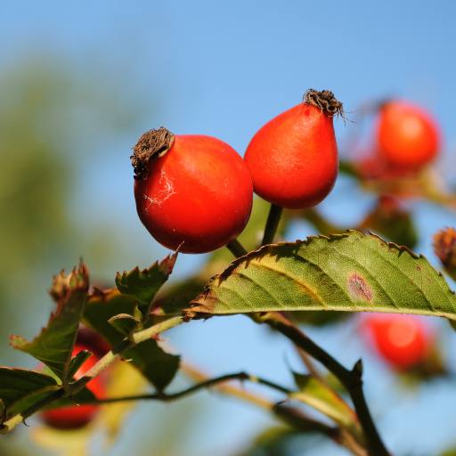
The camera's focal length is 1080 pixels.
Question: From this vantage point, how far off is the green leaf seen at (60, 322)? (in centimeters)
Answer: 14.6

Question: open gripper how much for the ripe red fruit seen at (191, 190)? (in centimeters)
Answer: 1.7

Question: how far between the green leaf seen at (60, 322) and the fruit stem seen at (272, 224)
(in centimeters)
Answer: 4.1

